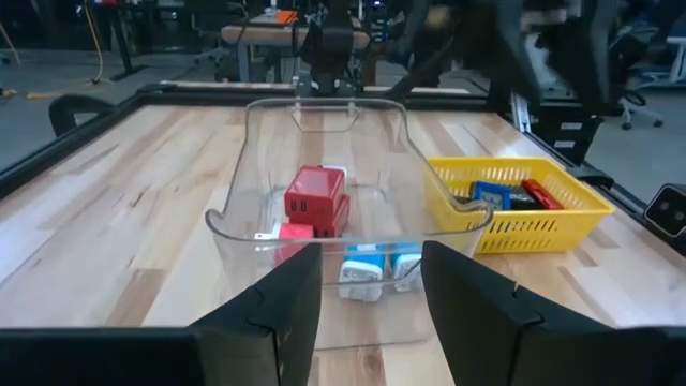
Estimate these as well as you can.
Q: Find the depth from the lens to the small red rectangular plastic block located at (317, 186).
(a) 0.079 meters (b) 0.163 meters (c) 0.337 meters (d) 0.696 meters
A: (c)
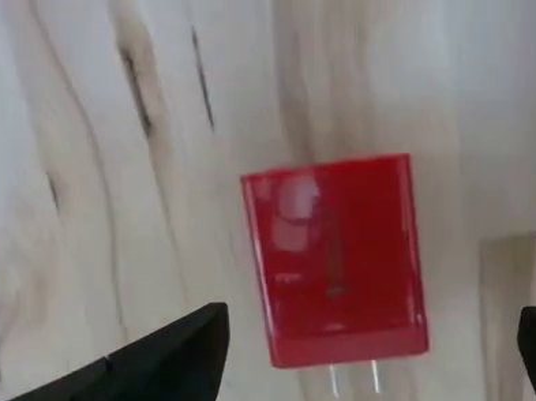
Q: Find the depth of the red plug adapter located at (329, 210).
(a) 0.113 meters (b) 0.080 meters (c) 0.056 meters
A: (a)
